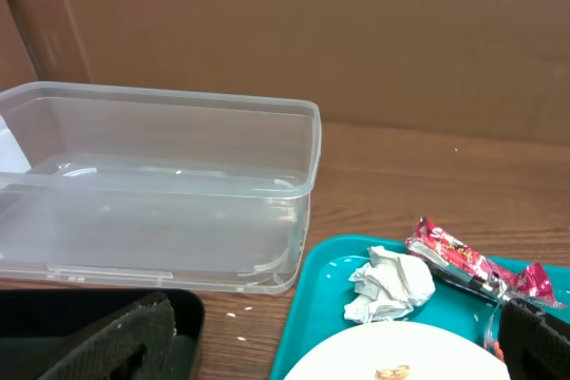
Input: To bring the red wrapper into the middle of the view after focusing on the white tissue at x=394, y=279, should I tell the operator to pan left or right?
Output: right
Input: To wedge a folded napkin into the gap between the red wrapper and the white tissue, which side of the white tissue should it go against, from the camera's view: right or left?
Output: right
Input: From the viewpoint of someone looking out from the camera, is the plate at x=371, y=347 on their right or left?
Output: right
